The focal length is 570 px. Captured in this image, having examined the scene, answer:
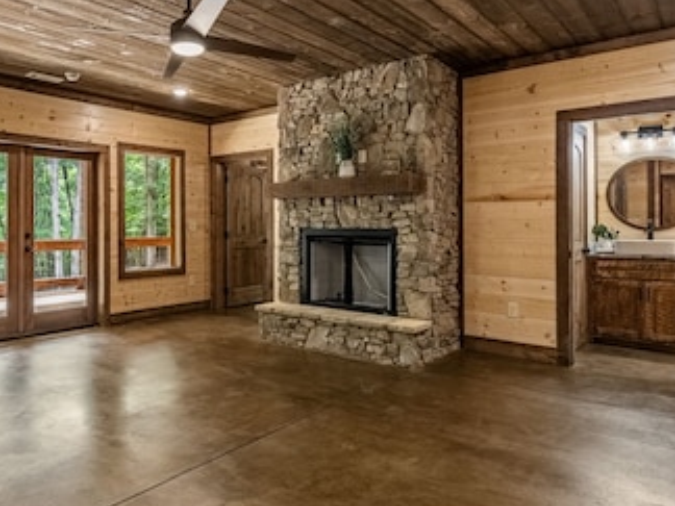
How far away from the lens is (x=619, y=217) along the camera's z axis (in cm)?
718

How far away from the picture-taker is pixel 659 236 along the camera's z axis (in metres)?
7.08

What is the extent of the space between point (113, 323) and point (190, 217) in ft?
6.05

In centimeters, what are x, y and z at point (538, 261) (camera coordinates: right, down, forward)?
(172, 5, 558)

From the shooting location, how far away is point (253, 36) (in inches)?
176

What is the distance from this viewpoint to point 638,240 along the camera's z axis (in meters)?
7.10

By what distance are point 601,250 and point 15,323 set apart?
6.25 m

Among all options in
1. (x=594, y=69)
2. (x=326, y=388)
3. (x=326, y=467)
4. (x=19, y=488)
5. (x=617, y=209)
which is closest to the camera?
(x=19, y=488)

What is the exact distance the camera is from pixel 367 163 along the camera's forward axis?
564 cm

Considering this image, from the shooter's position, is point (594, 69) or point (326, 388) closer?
point (326, 388)

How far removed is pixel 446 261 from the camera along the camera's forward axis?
5656 mm

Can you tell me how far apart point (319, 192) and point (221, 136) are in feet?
9.25

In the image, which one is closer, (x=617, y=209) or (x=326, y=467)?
(x=326, y=467)

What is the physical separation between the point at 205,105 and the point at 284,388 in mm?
4294

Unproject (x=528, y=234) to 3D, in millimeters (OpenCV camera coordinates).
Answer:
(1649, -191, 5620)

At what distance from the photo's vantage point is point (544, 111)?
553cm

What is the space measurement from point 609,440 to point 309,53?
360cm

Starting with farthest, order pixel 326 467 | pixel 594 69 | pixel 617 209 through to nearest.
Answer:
pixel 617 209
pixel 594 69
pixel 326 467

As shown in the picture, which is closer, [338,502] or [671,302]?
[338,502]

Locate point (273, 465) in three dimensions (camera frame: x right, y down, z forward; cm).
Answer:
(-36, 109, 297)

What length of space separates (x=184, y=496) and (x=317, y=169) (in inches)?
154

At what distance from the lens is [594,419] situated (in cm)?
404

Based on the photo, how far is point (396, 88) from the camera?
544 cm
